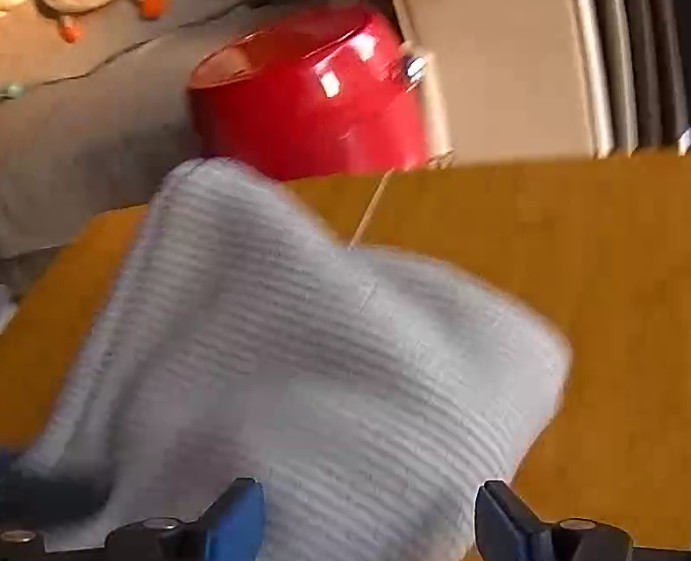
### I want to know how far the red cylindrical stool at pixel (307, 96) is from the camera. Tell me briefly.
63.3 cm or so.

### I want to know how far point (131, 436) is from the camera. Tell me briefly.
19.8 cm or so.

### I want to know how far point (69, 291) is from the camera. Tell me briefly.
44.0 cm or so.

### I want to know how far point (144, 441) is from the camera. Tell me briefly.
19.5 cm or so.

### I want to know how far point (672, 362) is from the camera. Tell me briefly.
23.1 cm or so.

